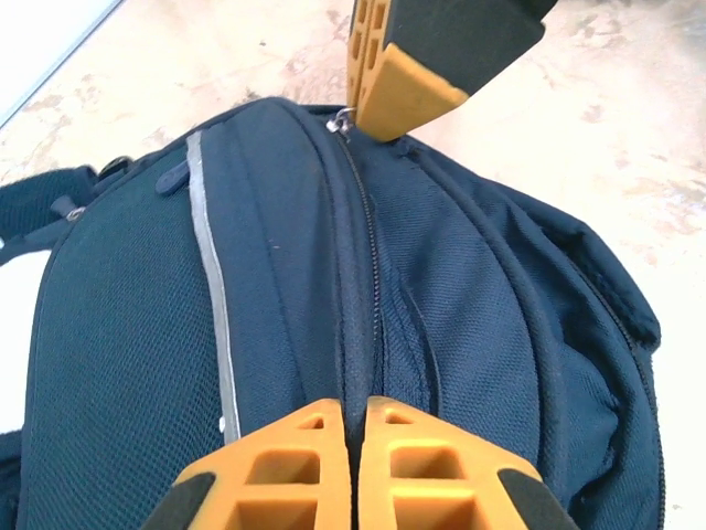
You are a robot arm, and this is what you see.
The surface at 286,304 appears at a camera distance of 129 mm.
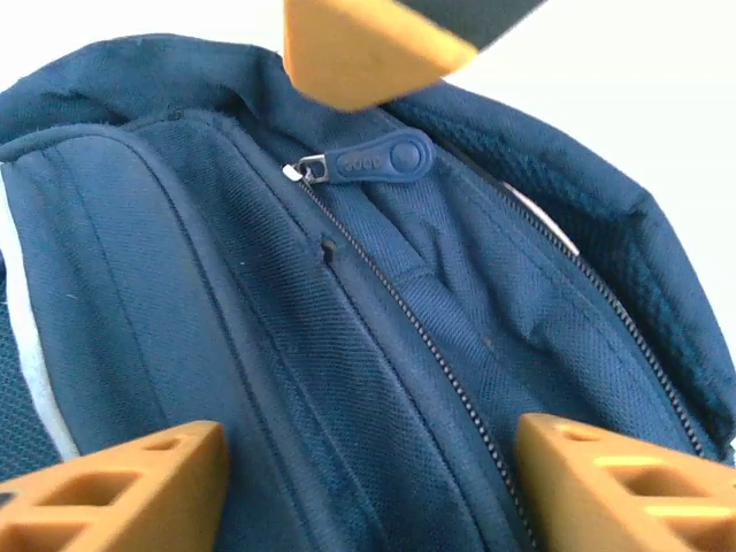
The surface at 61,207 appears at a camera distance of 118 mm.
